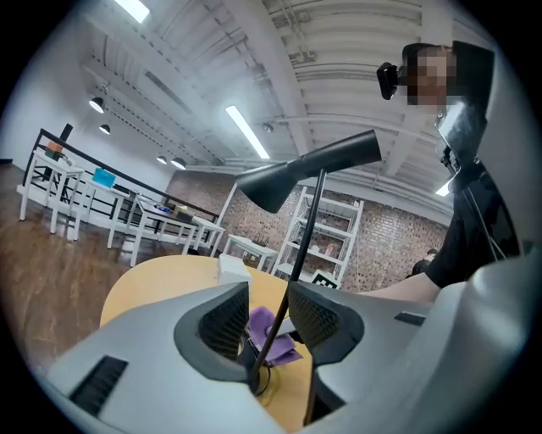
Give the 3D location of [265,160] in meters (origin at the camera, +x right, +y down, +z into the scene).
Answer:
(-0.090, -1.270, 2.815)

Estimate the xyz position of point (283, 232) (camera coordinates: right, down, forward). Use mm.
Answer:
(293, 362, 2681)

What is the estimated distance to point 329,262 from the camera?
2113 mm

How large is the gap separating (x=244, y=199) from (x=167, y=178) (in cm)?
401.7

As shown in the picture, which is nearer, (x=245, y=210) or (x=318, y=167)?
(x=318, y=167)

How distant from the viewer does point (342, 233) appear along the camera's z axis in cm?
168.2

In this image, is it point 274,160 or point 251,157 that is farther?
point 251,157

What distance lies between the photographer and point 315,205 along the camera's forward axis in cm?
18.0

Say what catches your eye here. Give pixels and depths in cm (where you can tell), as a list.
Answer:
- thin stem (309,221)
- shade (305,170): 21.1 cm

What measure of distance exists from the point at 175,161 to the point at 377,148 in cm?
431.5

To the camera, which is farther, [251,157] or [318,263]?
[251,157]

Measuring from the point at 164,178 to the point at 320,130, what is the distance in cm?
586.6

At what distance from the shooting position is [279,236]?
8.794 feet

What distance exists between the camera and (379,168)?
192.7 centimetres

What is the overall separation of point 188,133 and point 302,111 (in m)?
3.557

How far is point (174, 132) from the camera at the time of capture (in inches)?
112.34

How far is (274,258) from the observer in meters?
2.395

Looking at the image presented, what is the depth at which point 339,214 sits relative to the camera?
219.9 cm
